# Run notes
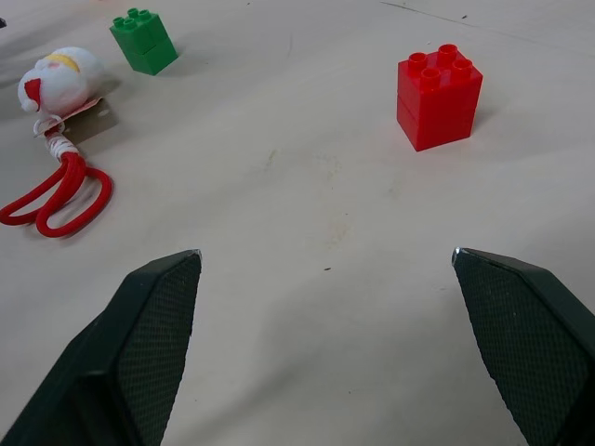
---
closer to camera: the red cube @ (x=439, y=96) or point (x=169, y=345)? point (x=169, y=345)
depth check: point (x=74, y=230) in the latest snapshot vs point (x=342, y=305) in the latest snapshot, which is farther point (x=74, y=230) in the latest snapshot
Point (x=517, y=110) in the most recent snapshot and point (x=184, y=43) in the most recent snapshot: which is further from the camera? point (x=184, y=43) in the most recent snapshot
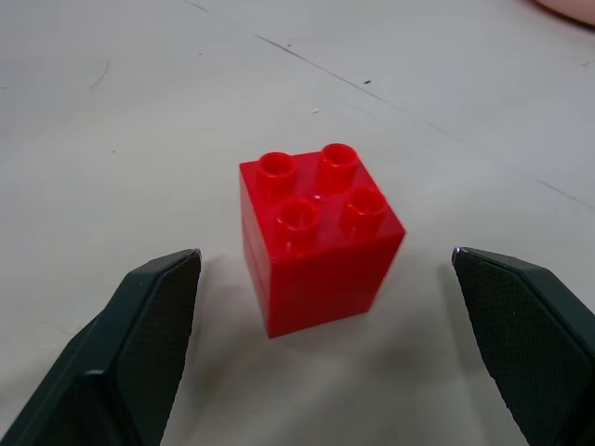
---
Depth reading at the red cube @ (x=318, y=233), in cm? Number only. 7.7
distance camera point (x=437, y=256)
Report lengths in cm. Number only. 11.2
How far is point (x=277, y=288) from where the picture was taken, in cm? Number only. 7.9
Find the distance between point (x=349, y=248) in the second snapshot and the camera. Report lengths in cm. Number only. 7.6
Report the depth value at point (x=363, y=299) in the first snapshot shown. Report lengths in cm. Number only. 14.2
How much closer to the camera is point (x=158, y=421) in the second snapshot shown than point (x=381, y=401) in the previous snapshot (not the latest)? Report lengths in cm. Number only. 4.5
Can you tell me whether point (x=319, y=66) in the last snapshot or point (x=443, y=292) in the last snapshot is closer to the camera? point (x=443, y=292) in the last snapshot
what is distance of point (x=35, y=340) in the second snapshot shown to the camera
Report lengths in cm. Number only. 9.1
